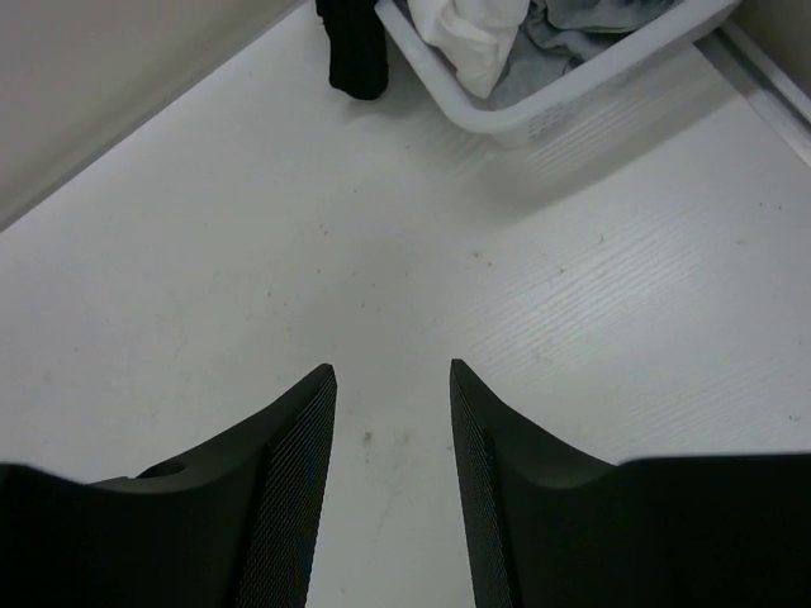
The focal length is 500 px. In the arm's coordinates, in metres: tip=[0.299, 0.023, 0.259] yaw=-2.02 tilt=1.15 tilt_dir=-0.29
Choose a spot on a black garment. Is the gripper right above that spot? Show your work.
Black garment: pixel (352, 51)
Spot straight below the gripper: (510, 411)
Error right in the image ≈ -0.096 m
Error up in the image ≈ 0.284 m
Image right, in the arm's axes = (cos(yaw), sin(yaw)) = (cos(-2.02), sin(-2.02)) = (-0.434, -0.901)
Image up, in the arm's axes = (-sin(yaw), cos(yaw)) = (0.901, -0.434)
Move = error right × image right + error up × image up = -0.096 × (-0.434, -0.901) + 0.284 × (0.901, -0.434) = (0.298, -0.037) m
New position = tip + move = (0.299, 0.023) + (0.298, -0.037) = (0.597, -0.014) m
Length of the move = √(0.298² + (-0.037)²) = 0.300 m
Lined up (within 0.02 m)? 0.300 ≥ 0.02, so no
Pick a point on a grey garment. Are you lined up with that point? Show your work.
Grey garment: pixel (578, 23)
Spot straight below the gripper: (510, 411)
Error right in the image ≈ 0.076 m
Error up in the image ≈ 0.275 m
Image right, in the arm's axes = (cos(yaw), sin(yaw)) = (cos(-2.02), sin(-2.02)) = (-0.434, -0.901)
Image up, in the arm's axes = (-sin(yaw), cos(yaw)) = (0.901, -0.434)
Move = error right × image right + error up × image up = 0.076 × (-0.434, -0.901) + 0.275 × (0.901, -0.434) = (0.215, -0.188) m
New position = tip + move = (0.299, 0.023) + (0.215, -0.188) = (0.514, -0.165) m
Length of the move = √(0.215² + (-0.188)²) = 0.286 m
Lined up (within 0.02 m)? 0.286 ≥ 0.02, so no
